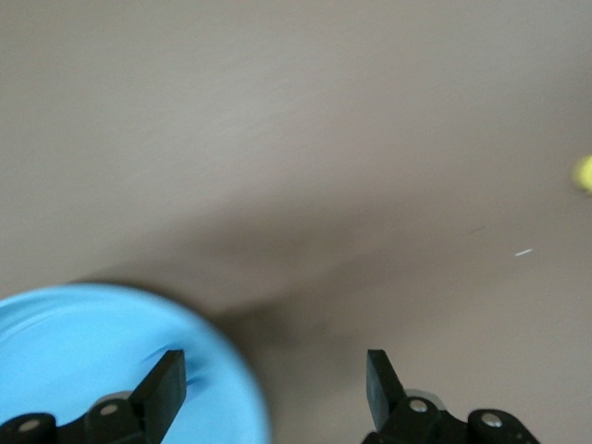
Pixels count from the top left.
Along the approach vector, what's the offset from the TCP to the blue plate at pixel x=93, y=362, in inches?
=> 1.7 in forward.
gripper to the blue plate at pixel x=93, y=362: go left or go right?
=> Looks like left.
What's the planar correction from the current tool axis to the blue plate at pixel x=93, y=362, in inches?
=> Shift 4.4 in left and 0.9 in down.
